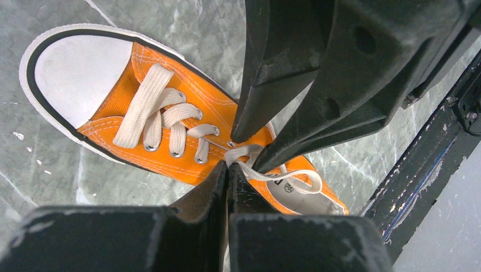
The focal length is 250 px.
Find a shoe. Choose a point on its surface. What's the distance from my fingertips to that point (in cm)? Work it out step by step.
Where the fingertips would meet: at (229, 166), depth ≈ 14.9 cm
Shoe: at (114, 88), depth ≈ 14.5 cm
Forward = object depth - fingertip depth = 14.5 - 14.9 = -0.4 cm
Right of the fingertips ≈ -6.9 cm
Down from the fingertips ≈ -4.7 cm
Straight-line distance = sqrt(forward^2 + right^2 + down^2) = sqrt((-0.4)^2 + (-6.9)^2 + (-4.7)^2) = 8.4 cm
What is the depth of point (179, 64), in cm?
17.2
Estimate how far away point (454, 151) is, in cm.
37.8
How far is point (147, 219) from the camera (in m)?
0.034
